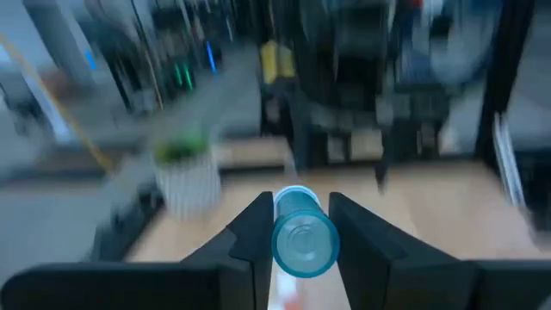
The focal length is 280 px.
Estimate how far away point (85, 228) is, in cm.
203.3
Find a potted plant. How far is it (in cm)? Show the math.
Location: (186, 169)
Opposite edges: (173, 140), (201, 212)
Span in the image = sqrt((201 - 173)^2 + (212 - 140)^2) = 77 px
Physical span: about 16.8 cm
Depth = focal length * physical span / span in the image = 280 * 16.8 / 77 = 61.1 cm
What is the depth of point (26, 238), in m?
2.024
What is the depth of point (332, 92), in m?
0.285
